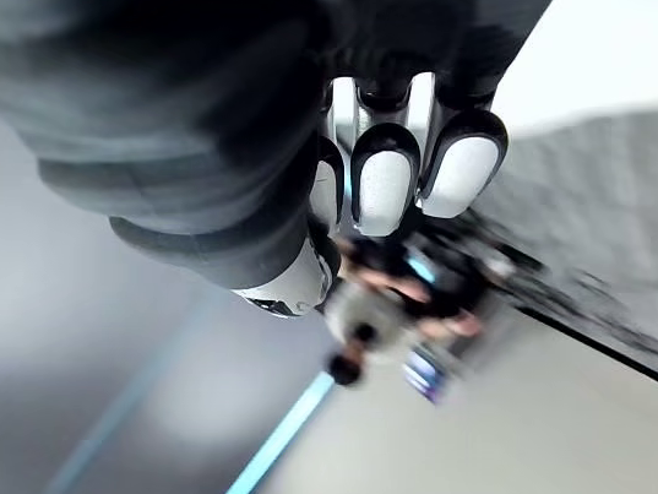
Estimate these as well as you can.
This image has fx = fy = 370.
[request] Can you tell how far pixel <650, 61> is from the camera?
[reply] 305mm.
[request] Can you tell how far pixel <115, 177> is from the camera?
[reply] 65mm.
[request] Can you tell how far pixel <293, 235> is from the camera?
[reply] 106mm.
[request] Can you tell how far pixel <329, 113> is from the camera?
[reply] 131mm.
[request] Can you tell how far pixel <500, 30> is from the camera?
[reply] 90mm.
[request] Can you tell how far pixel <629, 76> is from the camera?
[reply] 327mm.
